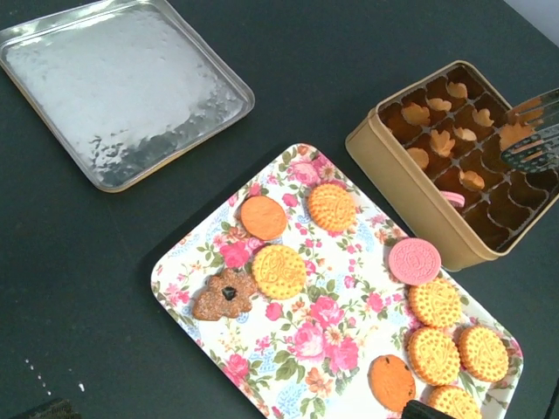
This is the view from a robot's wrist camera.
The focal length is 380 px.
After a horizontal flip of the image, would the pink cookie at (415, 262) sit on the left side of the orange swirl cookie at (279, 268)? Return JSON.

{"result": "yes"}

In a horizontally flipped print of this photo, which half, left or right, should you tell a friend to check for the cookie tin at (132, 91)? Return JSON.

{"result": "right"}

